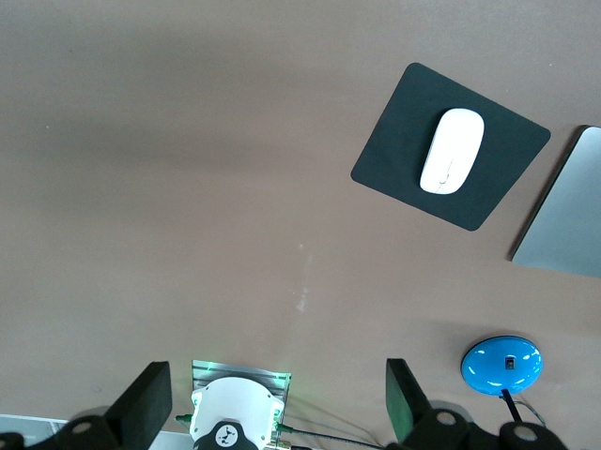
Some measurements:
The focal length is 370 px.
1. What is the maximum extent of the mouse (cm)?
I'd put the mouse at 10.8 centimetres.
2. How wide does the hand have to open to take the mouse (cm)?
Roughly 5.7 centimetres.
